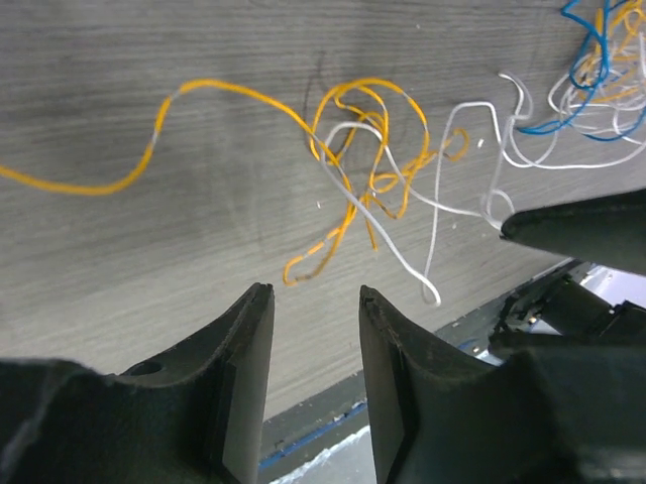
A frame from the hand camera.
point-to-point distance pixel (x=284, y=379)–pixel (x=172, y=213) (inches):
6
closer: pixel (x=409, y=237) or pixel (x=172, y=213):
pixel (x=172, y=213)
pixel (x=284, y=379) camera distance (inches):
10
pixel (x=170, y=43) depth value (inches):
4
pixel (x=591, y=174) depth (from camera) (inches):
15
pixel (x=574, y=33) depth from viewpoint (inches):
9
